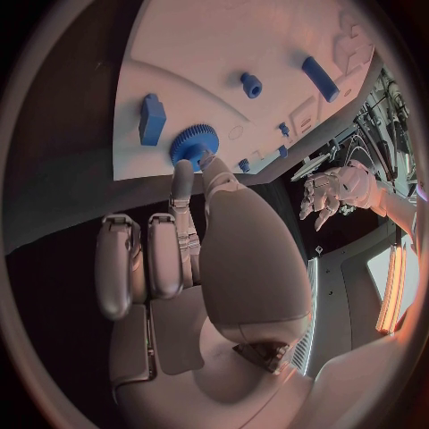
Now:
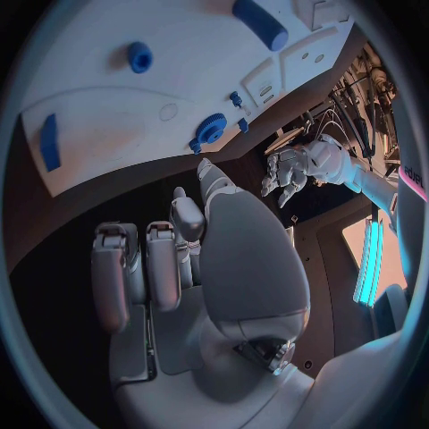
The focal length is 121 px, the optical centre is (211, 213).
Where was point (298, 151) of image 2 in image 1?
[331, 177]
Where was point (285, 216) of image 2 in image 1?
[310, 246]
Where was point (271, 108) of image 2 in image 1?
[305, 137]
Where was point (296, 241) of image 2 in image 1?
[319, 273]
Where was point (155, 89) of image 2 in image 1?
[235, 111]
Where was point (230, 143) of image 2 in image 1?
[266, 167]
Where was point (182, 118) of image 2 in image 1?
[243, 139]
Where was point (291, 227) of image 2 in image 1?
[315, 258]
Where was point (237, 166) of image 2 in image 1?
[263, 190]
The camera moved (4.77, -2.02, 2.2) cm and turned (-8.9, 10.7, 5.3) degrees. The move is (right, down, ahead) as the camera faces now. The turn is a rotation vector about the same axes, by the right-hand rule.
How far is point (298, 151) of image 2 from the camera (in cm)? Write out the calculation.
Match in image 1: (331, 177)
Lens distortion: too large to triangulate
Estimated depth ≈ 24.3 cm
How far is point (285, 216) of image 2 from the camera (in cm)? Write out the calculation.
Match in image 1: (310, 246)
Lens distortion: too large to triangulate
Estimated depth ≈ 282.4 cm
